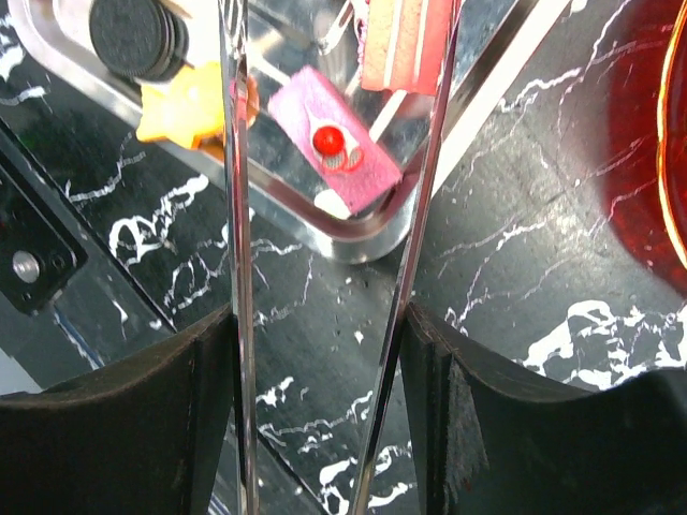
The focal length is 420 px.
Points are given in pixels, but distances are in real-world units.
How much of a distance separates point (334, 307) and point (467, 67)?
5.67 inches

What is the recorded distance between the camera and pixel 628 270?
0.209 metres

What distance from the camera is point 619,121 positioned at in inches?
7.70

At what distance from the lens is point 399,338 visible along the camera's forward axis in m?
0.143

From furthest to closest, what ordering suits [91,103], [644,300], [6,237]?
1. [6,237]
2. [91,103]
3. [644,300]

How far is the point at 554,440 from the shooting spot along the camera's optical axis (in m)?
0.051

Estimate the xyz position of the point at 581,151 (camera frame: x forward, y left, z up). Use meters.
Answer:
(0.202, -0.114, 0.053)

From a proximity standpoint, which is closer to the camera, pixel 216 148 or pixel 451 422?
pixel 451 422

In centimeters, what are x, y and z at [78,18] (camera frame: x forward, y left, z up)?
(23.9, 15.2, 13.9)

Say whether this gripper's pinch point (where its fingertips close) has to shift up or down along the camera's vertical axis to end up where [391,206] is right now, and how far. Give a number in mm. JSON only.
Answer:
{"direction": "up", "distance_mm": 46}

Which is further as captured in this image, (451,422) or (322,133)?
(322,133)

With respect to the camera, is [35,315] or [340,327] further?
[35,315]

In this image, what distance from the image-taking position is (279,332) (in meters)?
0.257

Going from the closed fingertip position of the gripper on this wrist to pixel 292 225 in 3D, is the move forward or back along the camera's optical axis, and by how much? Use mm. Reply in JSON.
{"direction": "forward", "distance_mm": 82}

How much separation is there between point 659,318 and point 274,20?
0.249 meters

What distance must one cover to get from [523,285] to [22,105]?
0.316m

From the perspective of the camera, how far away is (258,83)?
0.738 feet

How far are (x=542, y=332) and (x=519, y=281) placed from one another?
3.1 centimetres

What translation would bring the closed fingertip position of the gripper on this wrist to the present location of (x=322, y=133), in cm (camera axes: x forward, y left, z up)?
(4.1, 0.2, 7.4)

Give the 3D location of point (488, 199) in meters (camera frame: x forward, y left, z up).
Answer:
(0.215, -0.074, 0.032)

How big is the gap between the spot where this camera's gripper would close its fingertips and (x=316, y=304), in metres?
0.100

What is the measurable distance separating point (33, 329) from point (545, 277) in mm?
338

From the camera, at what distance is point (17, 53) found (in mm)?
251

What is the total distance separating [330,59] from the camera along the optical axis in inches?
8.48

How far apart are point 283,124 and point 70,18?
0.156m

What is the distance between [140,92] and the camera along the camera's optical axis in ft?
0.766

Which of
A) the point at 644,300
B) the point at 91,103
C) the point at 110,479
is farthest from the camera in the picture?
the point at 91,103
